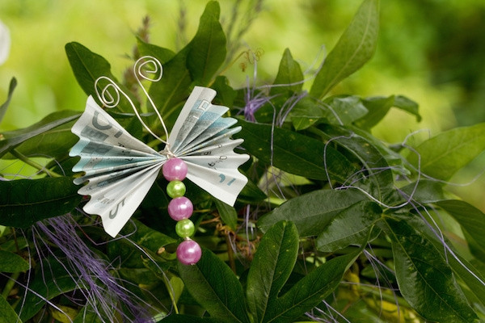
I'd like to know the width of the bead strand. In centimeters, please.
0.9cm
What does the green leaf at (294,153) measure across in centimeters?
1.5cm
Hey, how wide's the butterfly wing at (111,167)?
1. 5.6cm
2. 3.1cm
2.
